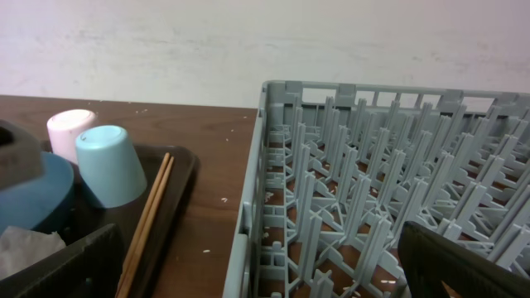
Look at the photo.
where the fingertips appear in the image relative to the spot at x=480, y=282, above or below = Above
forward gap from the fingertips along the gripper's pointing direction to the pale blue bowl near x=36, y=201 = 7.6 inches
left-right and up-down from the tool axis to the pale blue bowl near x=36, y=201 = Left by 10.9 inches / down by 4.8 inches
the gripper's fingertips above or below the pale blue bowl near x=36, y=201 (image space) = Below
